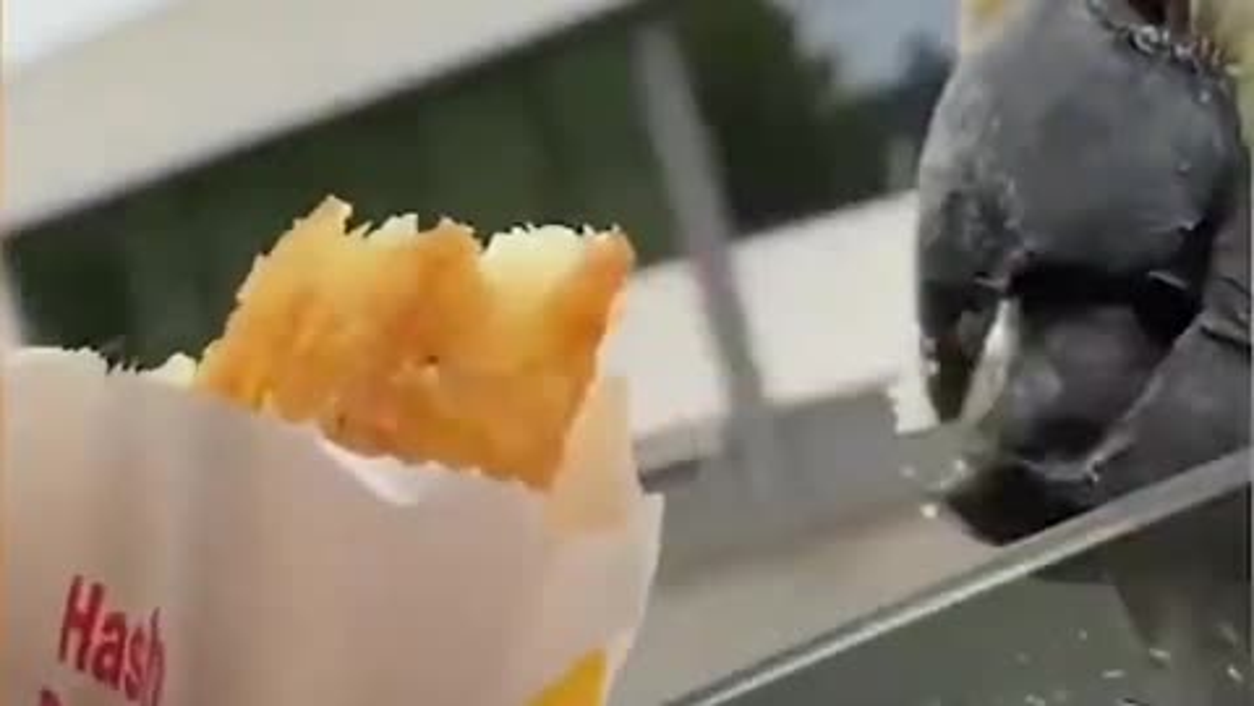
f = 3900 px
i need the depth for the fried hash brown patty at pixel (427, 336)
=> 0.644 m
